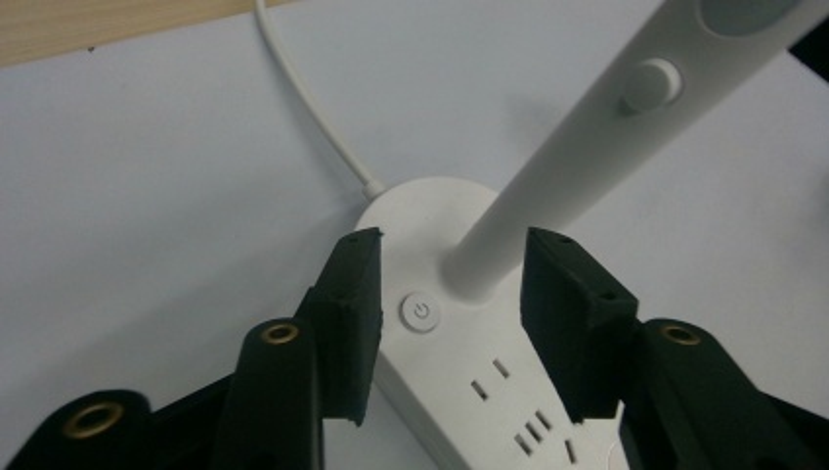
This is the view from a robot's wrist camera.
Tell me if the power button is wider than 2.9 centimeters. Write 1 for yes and 0 for no.

0

Range to the power button? A rough figure will do.

Somewhere near 16 centimeters.

I'd like the distance from the camera to the stem. A rough figure will do.

Approximately 11 centimeters.

